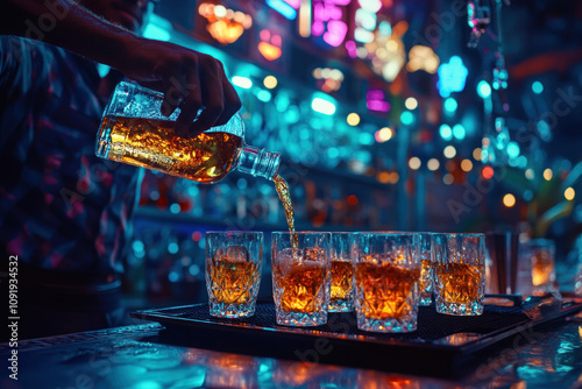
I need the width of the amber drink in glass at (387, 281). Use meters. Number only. 0.065
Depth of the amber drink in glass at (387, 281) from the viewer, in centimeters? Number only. 85.8
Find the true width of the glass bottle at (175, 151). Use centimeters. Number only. 7.4
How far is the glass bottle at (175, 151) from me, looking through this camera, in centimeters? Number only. 99.0
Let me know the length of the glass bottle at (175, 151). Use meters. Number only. 0.210
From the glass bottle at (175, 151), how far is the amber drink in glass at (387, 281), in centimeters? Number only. 30.1
